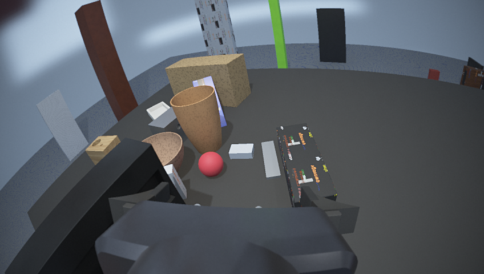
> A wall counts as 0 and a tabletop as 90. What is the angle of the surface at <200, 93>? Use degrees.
2 degrees.
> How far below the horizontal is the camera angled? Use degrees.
35 degrees.
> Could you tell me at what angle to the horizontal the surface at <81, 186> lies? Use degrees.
0 degrees.
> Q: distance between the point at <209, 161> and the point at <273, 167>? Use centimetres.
10 centimeters.
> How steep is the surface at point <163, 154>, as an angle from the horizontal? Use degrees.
52 degrees.
